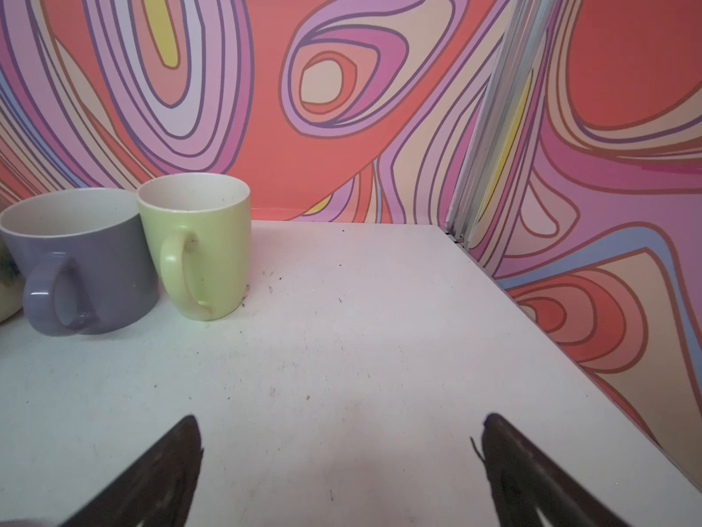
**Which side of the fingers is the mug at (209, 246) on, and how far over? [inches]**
Probably 4.0 inches left.

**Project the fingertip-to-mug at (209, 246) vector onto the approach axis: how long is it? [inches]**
Estimated 5.6 inches.

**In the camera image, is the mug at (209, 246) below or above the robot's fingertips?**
The mug at (209, 246) appears above the robot's fingertips in the camera image.

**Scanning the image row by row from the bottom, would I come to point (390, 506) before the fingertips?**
Yes.

